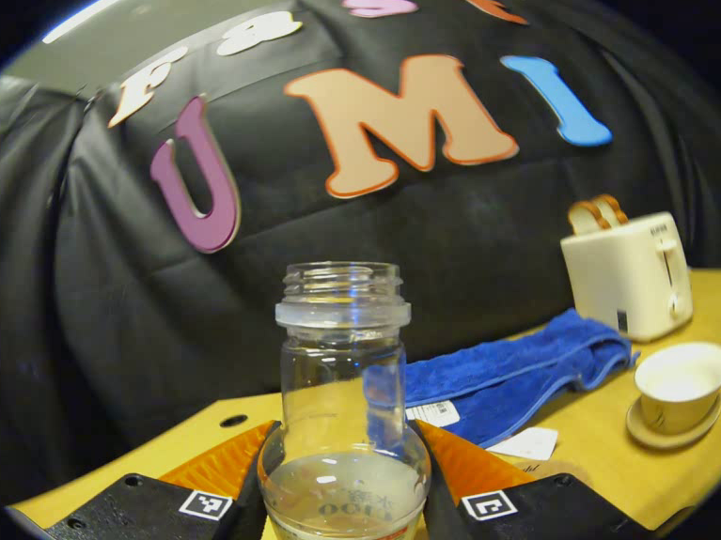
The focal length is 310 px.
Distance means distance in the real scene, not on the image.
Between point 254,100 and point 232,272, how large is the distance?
0.398 metres

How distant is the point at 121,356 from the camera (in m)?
0.527

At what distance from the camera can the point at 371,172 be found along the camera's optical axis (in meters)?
0.458

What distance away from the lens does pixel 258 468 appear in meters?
0.079

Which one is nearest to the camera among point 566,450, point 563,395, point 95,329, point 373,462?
point 373,462

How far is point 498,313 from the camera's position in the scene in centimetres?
45.6

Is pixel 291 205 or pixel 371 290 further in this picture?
pixel 291 205

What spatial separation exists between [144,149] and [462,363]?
85.9 cm

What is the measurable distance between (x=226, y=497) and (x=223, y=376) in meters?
0.580

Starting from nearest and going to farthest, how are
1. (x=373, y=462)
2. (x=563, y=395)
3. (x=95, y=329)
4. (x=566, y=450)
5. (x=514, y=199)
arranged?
(x=373, y=462) < (x=566, y=450) < (x=563, y=395) < (x=514, y=199) < (x=95, y=329)

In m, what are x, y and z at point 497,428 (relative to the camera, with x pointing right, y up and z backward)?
(0.129, -0.160, -0.218)

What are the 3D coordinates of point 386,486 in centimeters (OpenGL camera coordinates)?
(0.9, -7.5, -6.9)

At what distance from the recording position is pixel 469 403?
0.269m

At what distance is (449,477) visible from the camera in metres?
0.075

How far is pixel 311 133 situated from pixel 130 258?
51.9cm

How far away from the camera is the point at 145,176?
56.0cm

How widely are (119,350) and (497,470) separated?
787 millimetres

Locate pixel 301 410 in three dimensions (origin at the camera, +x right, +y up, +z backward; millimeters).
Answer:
(-18, -49, -82)

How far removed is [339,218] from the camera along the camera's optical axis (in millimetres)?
483

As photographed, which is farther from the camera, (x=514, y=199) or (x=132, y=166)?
(x=132, y=166)

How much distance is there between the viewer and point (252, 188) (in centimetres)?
50.0

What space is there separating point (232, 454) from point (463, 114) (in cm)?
56.7

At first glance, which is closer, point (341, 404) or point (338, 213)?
point (341, 404)
